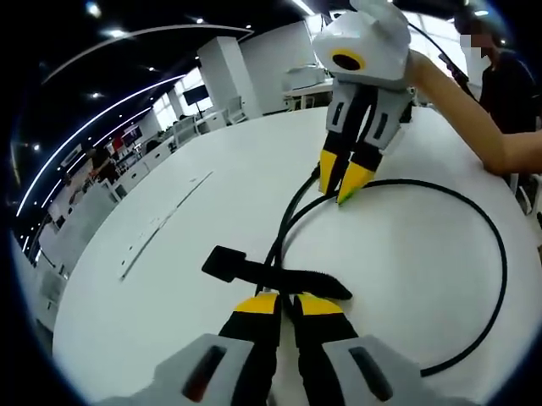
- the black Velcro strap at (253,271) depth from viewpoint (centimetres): 15
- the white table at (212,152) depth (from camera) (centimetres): 49
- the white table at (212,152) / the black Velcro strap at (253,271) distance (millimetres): 449
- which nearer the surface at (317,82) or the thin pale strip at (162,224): thin pale strip at (162,224)
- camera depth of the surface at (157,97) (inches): 166
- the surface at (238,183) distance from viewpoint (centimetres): 29
